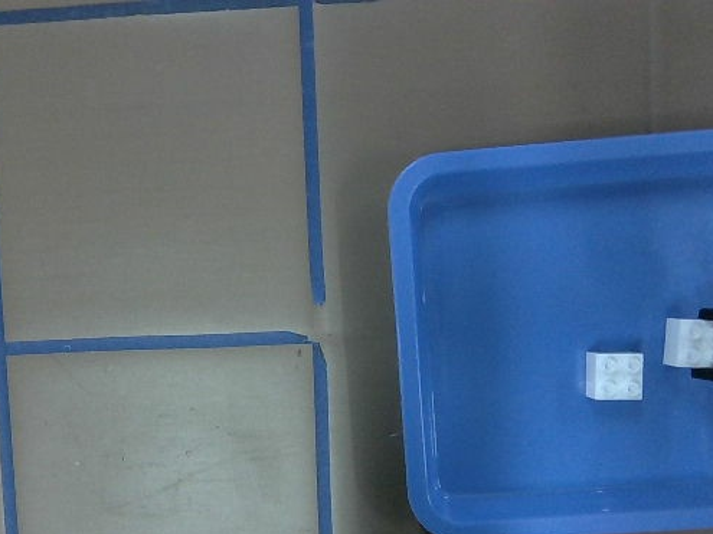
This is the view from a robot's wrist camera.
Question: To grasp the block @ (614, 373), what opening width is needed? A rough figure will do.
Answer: around 4 centimeters

